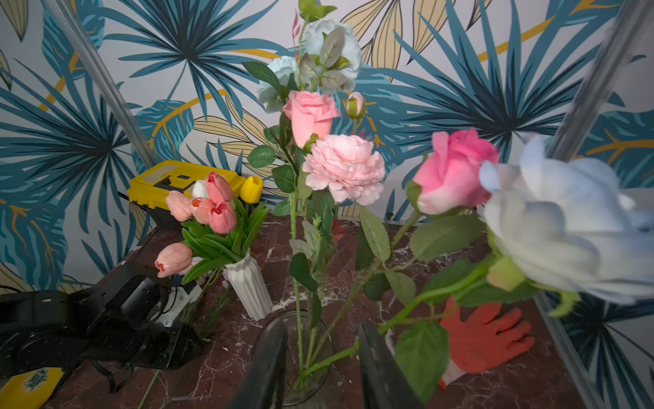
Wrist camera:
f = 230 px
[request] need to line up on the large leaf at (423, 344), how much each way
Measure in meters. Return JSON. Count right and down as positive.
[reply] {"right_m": 0.064, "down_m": 0.052}
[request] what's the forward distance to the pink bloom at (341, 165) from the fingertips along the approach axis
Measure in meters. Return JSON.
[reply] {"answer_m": 0.121}
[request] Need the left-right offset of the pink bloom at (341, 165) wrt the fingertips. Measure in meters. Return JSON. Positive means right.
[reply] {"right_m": 0.015}
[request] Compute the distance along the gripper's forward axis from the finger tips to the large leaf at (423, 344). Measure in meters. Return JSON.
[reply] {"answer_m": 0.030}
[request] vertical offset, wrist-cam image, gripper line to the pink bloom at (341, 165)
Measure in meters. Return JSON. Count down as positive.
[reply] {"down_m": -0.028}
